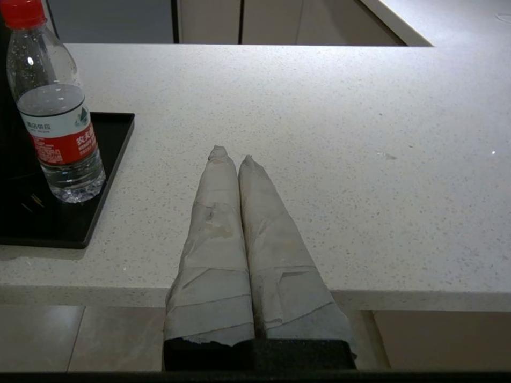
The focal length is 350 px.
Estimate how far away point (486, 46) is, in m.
0.760
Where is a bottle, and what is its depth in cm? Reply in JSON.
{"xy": [58, 117], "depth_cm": 32.7}
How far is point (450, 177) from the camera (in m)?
0.444
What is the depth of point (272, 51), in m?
0.735
